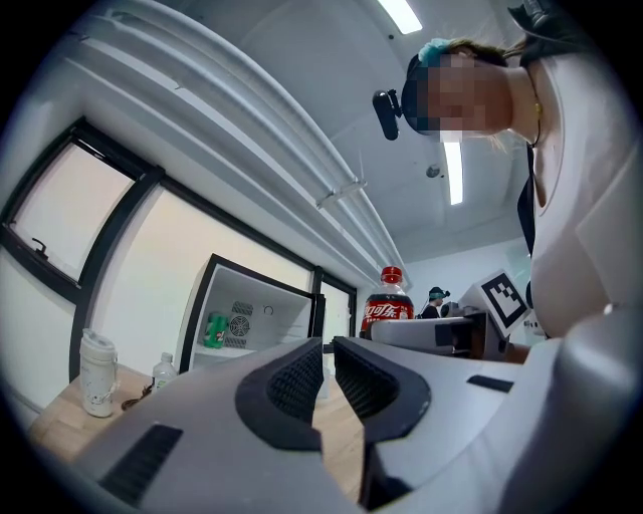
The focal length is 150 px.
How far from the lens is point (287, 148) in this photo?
0.79m

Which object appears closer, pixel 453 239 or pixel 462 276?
pixel 462 276

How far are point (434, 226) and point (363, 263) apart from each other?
7.440ft

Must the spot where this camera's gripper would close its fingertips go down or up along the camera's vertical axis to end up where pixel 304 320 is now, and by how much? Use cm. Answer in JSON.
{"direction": "down", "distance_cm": 19.4}

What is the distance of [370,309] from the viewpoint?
16.9cm

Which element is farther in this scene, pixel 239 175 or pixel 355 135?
pixel 355 135

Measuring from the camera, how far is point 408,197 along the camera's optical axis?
241.5cm

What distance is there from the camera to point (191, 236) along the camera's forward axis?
2.754 feet

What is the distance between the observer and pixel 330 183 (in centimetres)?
104.8

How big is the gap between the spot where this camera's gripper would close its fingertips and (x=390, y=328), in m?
0.06

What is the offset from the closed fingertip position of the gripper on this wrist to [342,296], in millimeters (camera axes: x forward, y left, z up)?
(1968, -257, -489)

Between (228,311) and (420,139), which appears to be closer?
(228,311)

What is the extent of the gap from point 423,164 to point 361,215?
164.5 cm

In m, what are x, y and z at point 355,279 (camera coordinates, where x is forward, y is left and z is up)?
(2.057, -0.442, -0.298)

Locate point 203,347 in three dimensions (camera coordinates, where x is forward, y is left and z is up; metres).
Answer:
(0.338, 0.352, -0.265)

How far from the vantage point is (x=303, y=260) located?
1.63 meters

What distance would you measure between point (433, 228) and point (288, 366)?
3.92m

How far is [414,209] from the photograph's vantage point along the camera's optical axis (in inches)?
103.66

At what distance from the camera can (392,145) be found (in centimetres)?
168.9

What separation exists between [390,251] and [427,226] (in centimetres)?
207.2

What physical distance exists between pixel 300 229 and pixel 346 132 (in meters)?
1.39

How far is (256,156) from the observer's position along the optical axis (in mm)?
857

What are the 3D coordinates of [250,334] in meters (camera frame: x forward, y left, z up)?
(0.557, 0.302, -0.320)

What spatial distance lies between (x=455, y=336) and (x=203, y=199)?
1355 mm

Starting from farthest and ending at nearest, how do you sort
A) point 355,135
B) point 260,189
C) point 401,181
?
point 401,181, point 355,135, point 260,189

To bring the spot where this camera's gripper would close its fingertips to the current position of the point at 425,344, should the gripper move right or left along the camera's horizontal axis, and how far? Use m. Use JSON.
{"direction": "right", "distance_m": 0.079}

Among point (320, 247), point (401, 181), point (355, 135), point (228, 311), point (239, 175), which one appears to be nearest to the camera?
point (228, 311)
